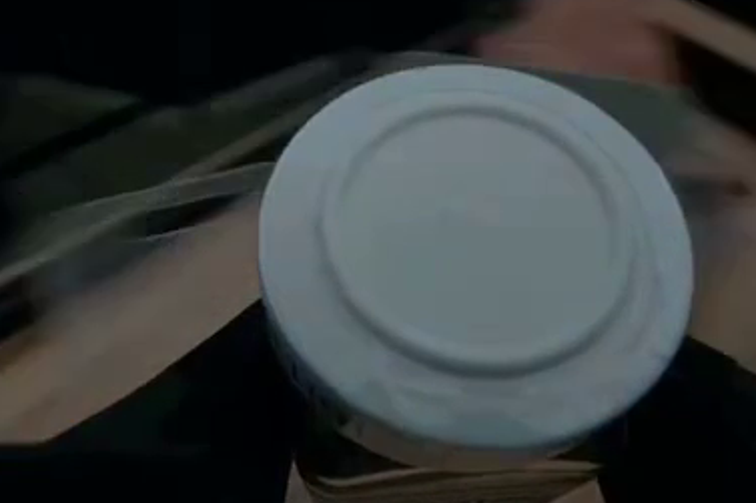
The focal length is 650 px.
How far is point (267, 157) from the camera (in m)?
0.440
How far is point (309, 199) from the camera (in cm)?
7.2
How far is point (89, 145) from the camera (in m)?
1.628
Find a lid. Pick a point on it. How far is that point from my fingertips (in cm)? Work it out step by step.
Where the fingertips would meet: pixel (435, 321), depth ≈ 11.0 cm
Lid: pixel (476, 249), depth ≈ 6.9 cm
Forward = object depth − fingertip depth = 6.9 − 11.0 = -4.1 cm
Right of the fingertips ≈ 0.1 cm
Down from the fingertips ≈ -1.5 cm
Straight-line distance = √(forward² + right² + down²) = √((-4.1)² + 0.1² + (-1.5)²) = 4.4 cm
